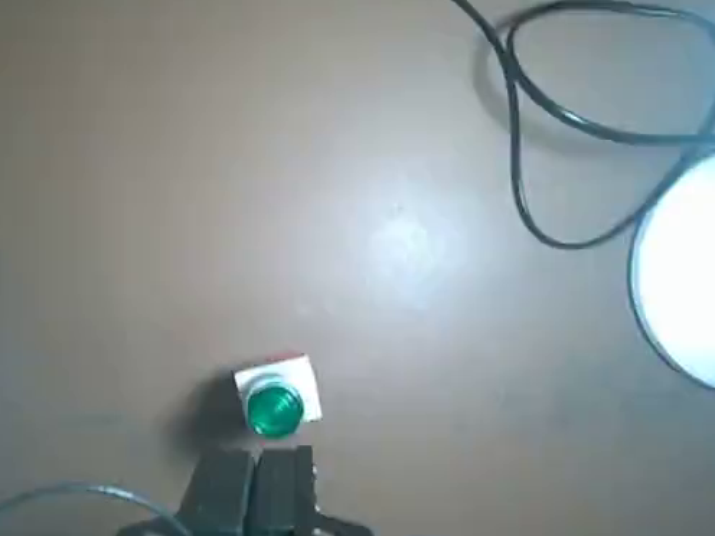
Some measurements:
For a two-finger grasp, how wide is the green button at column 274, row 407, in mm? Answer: 23 mm
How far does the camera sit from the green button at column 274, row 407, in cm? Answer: 23.7 cm
